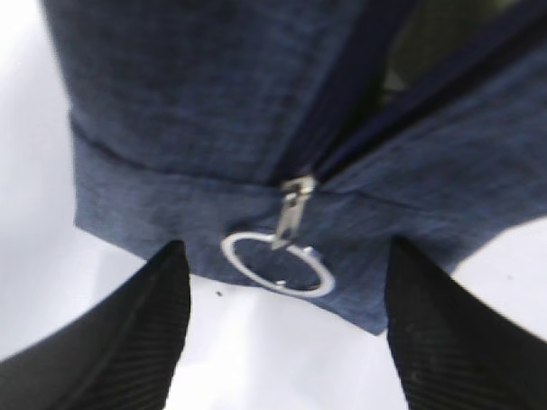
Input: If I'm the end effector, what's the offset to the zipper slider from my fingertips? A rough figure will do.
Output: 0.00 m to the right, 0.03 m up and 0.01 m back, gripper frame.
